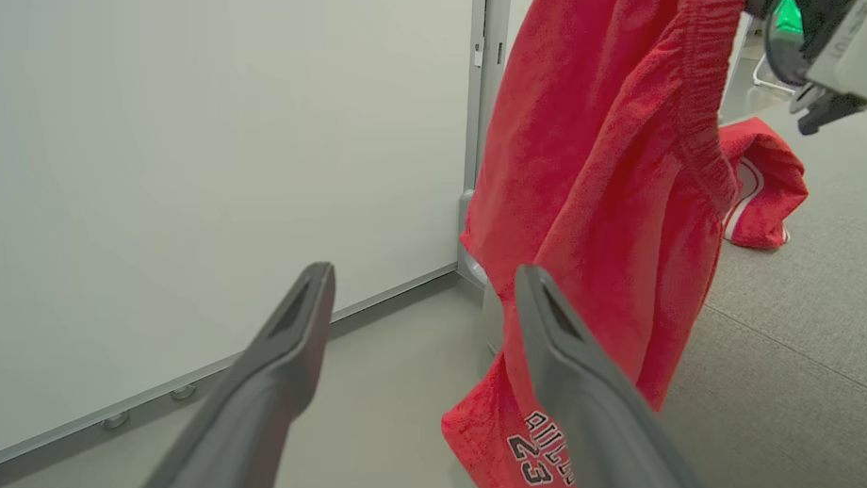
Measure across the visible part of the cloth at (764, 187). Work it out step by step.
Actual size ≈ 12.6 cm
Opposite edges: (762, 120), (767, 247)
Apparent size = √((767 − 762)² + (247 − 120)²) = 127 px
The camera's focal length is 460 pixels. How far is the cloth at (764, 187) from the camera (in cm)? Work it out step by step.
Depth = focal length × actual size ÷ apparent size = 460 × 12.6 ÷ 127 = 45.6 cm
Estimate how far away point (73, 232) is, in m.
0.521
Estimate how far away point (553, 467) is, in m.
0.328
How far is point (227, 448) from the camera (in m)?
0.065
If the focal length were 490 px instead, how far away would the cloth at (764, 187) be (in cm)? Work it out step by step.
Depth = focal length × actual size ÷ apparent size = 490 × 12.6 ÷ 127 = 48.6 cm
